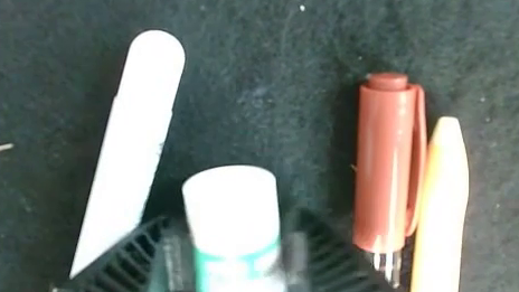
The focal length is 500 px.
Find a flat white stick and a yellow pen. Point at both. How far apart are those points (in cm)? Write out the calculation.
Flat white stick: at (130, 146), depth ≈ 11.6 cm
Yellow pen: at (440, 224), depth ≈ 12.5 cm
Offset in the image plane ≈ 7.7 cm
Depth offset = 12.5 − 11.6 = 0.9 cm
Distance = √(offset in the image plane² + depth offset²) = √(7.7² + 0.9²) = 7.8 cm
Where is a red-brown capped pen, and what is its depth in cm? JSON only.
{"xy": [386, 163], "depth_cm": 11.8}
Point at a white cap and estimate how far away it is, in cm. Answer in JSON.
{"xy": [233, 213], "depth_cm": 11.0}
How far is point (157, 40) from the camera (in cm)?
11.1
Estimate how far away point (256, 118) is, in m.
0.12
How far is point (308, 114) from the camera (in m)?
0.12
